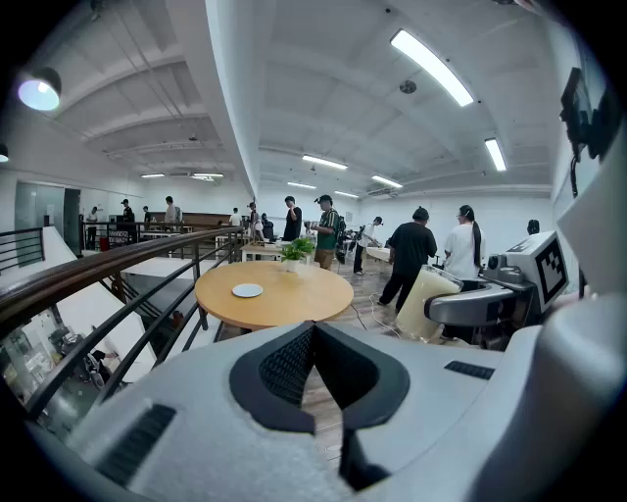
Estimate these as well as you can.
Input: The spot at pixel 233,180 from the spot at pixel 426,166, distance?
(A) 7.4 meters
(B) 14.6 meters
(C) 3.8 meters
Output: (A)
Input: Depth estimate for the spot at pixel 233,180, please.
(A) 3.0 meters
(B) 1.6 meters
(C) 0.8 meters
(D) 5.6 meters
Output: (D)
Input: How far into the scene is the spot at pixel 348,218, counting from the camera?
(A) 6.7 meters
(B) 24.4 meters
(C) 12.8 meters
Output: (A)
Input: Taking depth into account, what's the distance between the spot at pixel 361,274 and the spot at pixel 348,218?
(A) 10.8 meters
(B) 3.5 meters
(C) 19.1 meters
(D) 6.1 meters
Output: (B)
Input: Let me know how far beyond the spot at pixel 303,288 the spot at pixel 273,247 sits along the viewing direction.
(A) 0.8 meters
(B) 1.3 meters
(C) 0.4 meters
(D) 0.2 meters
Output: (B)
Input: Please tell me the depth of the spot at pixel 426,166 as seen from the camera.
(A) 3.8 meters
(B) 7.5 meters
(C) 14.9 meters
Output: (A)
